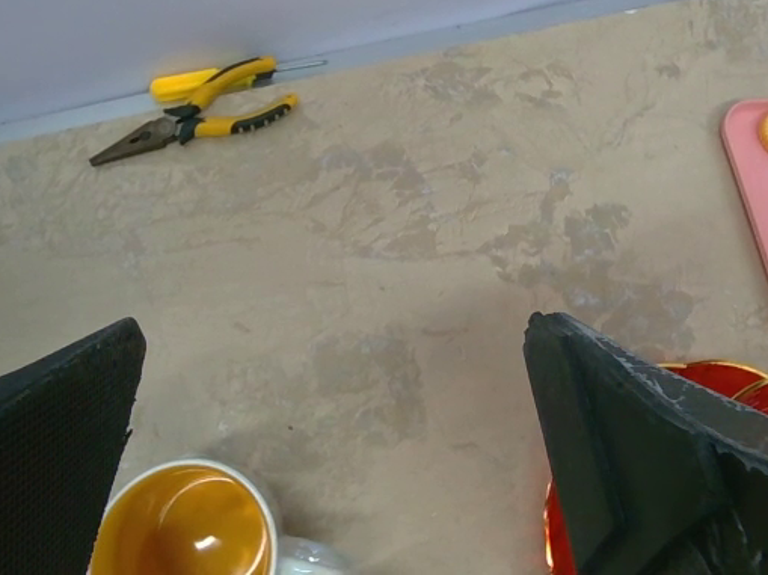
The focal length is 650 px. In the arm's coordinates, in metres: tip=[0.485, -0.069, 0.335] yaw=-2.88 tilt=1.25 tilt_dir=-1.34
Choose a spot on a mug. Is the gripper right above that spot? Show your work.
Mug: at (189, 518)
Where the gripper would land: (318, 447)
Error right in the image: about -0.078 m
Error up in the image: about -0.044 m
Image right, in the arm's axes = (cos(yaw), sin(yaw)) = (cos(-2.88), sin(-2.88)) = (-0.966, -0.259)
Image up, in the arm's axes = (-sin(yaw), cos(yaw)) = (0.259, -0.966)
Move = error right * image right + error up * image up = -0.078 * (-0.966, -0.259) + (-0.044) * (0.259, -0.966) = (0.064, 0.063) m
Goal = tip + move = (0.485, -0.069) + (0.064, 0.063) = (0.549, -0.006) m
Distance to move = sqrt(0.064^2 + 0.063^2) = 0.090 m
Lined up (within 0.02 m)? 0.090 >= 0.02, so no
